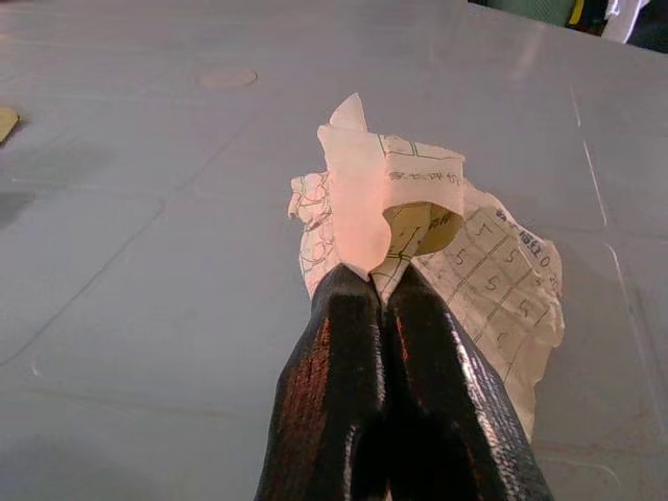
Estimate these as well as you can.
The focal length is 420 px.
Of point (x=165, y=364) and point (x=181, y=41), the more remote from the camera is point (x=181, y=41).
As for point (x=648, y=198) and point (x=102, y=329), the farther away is point (x=648, y=198).
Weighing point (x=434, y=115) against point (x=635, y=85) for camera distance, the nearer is point (x=434, y=115).
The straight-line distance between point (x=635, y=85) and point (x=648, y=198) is 18.9 centimetres.
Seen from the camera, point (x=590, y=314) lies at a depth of 14.4 centimetres.
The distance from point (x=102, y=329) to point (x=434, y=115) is 23.4 centimetres.
